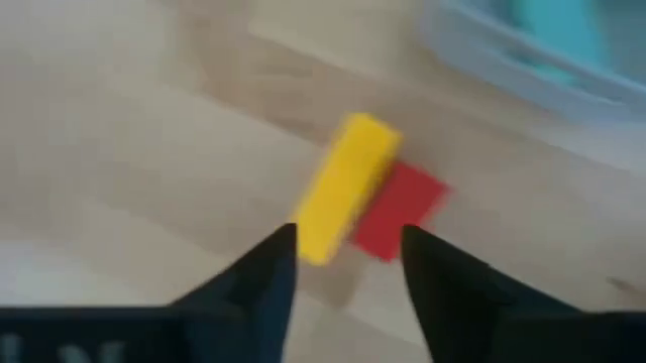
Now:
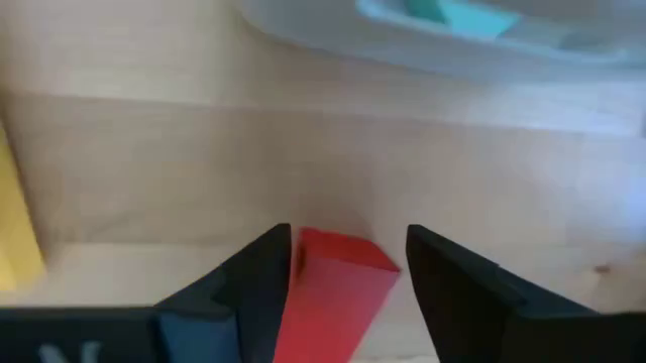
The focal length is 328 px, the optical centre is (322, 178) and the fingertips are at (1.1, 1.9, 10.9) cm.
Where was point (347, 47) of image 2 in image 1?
[475, 71]
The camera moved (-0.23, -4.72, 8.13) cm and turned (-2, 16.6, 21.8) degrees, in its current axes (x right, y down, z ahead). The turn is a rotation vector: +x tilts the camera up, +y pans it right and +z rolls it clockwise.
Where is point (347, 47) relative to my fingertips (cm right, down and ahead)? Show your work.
In image 1: (475, 71)
Lens distortion: too large to triangulate
Estimated depth ≈ 11.3 cm
Right of the camera = (x − centre x) × depth ÷ focal length = (347 − 322) × 11.3 ÷ 328 = 0.9 cm
Down from the camera = (y − centre y) × depth ÷ focal length = (47 − 178) × 11.3 ÷ 328 = -4.5 cm
From the fingertips = (right, down, depth) − fingertips = (0.9, -4.5, 11.3) − (1.1, 1.9, 10.9) = (-0.2, -6.4, 0.4) cm
Between the fingers? no
